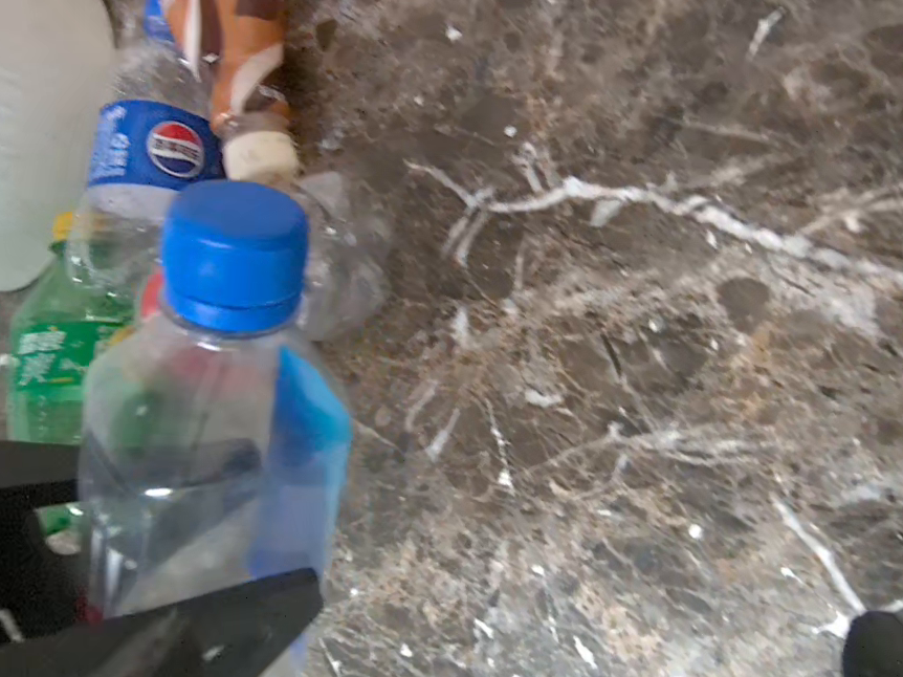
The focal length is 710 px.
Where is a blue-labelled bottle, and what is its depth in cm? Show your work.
Location: (214, 456)
Edge pixels: (191, 185), (226, 586)
Span in pixels = sqrt((226 - 191)**2 + (586 - 185)**2) = 403 px
Actual span ~ 9.1 cm
Distance from the camera = focal length * actual span / span in pixels = 710 * 9.1 / 403 = 16.0 cm
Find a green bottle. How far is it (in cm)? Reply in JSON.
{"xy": [74, 317], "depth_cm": 36.0}
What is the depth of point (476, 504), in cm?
26.8
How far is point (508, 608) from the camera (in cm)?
25.4
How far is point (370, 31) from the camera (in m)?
0.340
